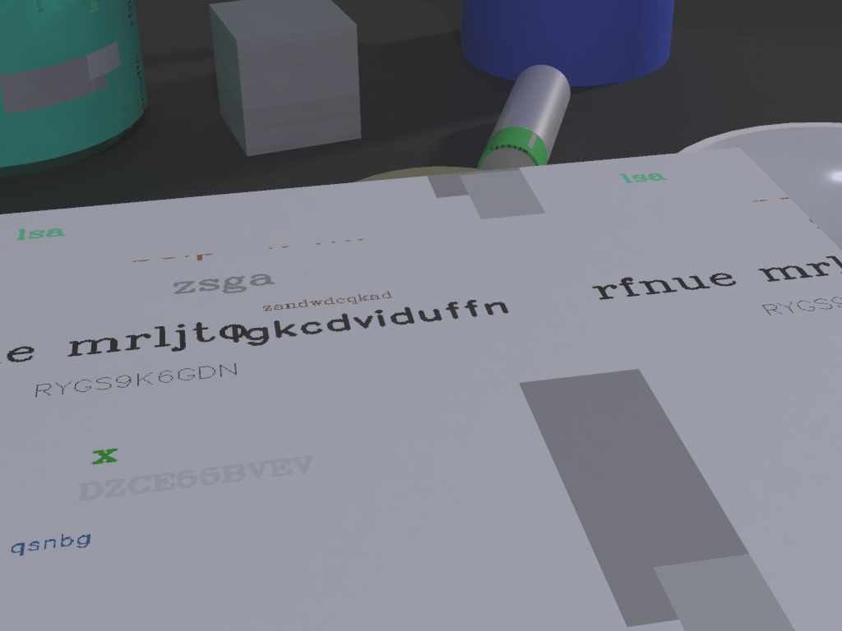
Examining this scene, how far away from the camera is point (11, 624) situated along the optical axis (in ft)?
0.457

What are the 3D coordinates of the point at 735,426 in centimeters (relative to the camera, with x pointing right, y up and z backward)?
(4.2, -1.5, -16.9)

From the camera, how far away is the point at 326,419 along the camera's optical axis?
0.171 m

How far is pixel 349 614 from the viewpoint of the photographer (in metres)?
0.140

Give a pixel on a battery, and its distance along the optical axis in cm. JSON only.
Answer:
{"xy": [528, 121], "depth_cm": 36.9}

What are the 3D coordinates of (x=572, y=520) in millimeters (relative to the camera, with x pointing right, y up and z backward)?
(18, -25, -153)

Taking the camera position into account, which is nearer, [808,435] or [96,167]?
[808,435]

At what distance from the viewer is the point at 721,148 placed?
333 mm

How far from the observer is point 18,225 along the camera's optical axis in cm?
22.2

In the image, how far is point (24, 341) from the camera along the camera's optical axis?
0.621 feet

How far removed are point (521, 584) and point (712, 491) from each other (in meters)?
0.029

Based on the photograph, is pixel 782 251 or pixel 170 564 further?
pixel 782 251

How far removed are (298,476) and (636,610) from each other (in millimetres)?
46

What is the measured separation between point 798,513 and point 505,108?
0.815ft

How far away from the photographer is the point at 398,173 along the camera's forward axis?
1.103 ft

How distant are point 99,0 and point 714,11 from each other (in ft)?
7.399

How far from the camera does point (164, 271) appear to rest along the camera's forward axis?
0.679 ft
